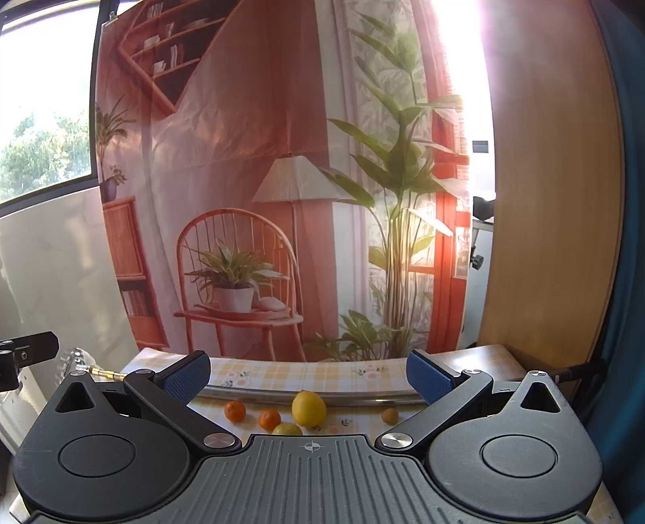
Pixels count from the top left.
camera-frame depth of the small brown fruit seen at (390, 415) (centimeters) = 44.6
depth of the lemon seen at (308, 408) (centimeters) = 44.6
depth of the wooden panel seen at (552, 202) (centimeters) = 44.0
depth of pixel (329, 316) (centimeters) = 91.2
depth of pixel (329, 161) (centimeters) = 73.9
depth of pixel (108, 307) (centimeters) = 118.1
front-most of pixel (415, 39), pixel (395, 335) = pixel (415, 39)
